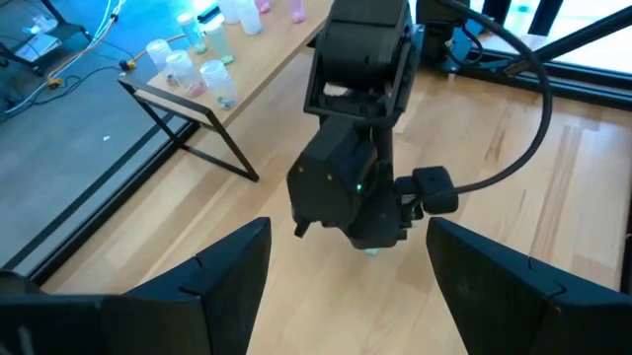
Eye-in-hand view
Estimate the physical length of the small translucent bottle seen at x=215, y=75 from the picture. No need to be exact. 7 cm
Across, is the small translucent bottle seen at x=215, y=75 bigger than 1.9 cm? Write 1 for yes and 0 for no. 1
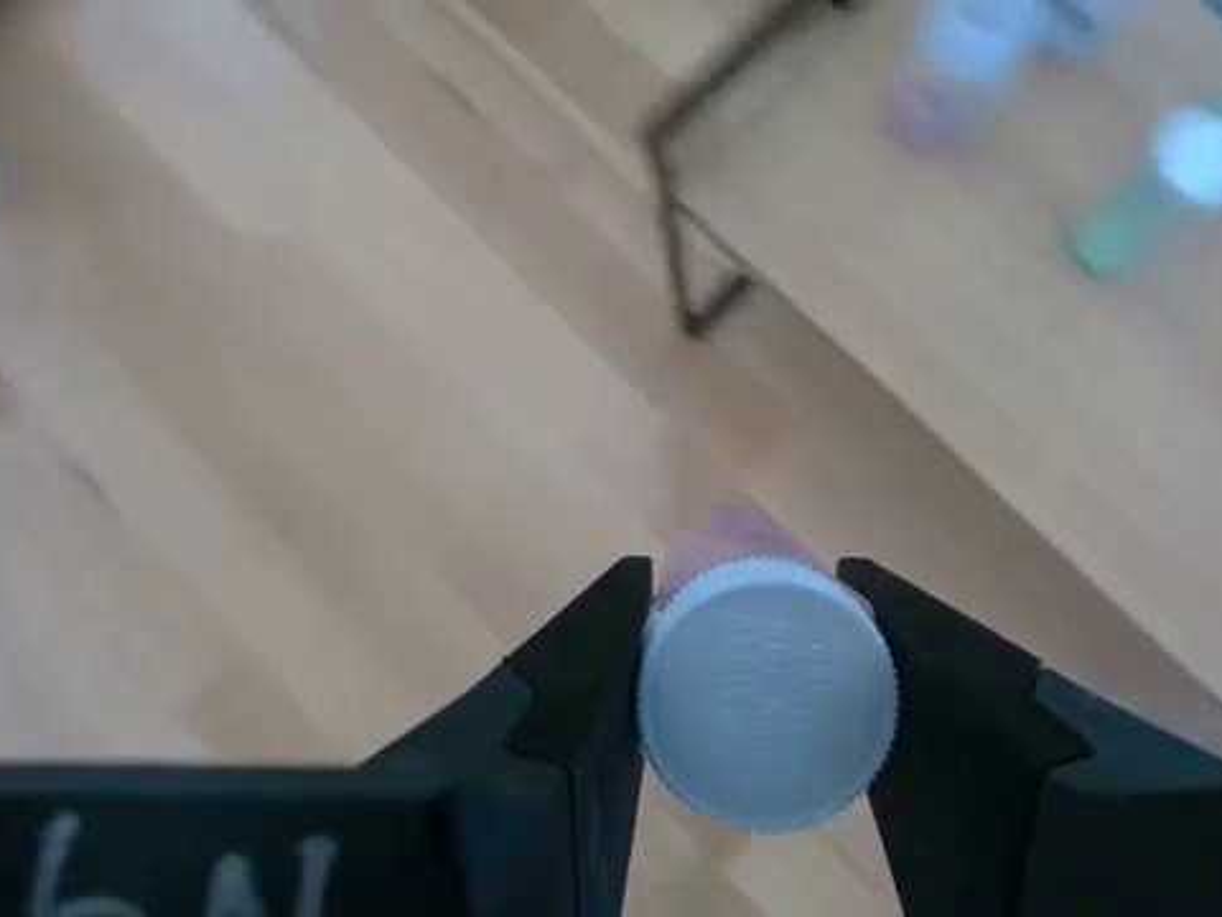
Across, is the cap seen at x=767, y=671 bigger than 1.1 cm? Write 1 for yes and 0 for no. 1
